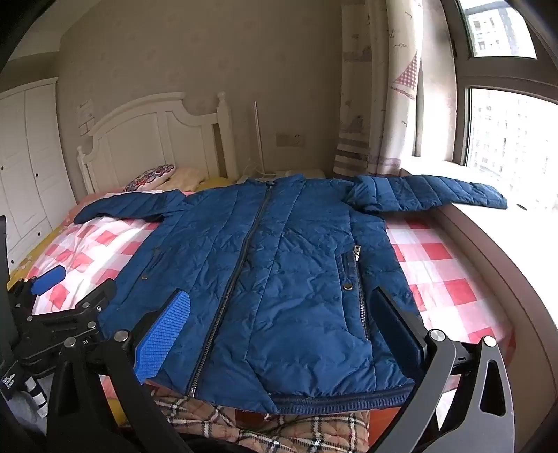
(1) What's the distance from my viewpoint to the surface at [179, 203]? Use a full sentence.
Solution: The distance between the camera and the surface at [179, 203] comes out to 58.7 cm.
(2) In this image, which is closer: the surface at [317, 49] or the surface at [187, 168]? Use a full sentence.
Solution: Measured from the camera, the closer of the surface at [317, 49] and the surface at [187, 168] is the surface at [317, 49].
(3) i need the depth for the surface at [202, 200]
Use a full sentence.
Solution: From the lens, the surface at [202, 200] is about 60.1 cm away.
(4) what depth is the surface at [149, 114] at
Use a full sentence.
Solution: Seen from the camera, the surface at [149, 114] lies at a depth of 109.2 cm.
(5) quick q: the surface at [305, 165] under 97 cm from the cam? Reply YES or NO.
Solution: NO
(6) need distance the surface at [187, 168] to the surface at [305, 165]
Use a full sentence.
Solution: A string stretched from the surface at [187, 168] to the surface at [305, 165] would measure 74.8 cm.
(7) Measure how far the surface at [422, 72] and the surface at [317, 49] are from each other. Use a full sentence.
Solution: The distance of the surface at [422, 72] from the surface at [317, 49] is about 63.9 cm.
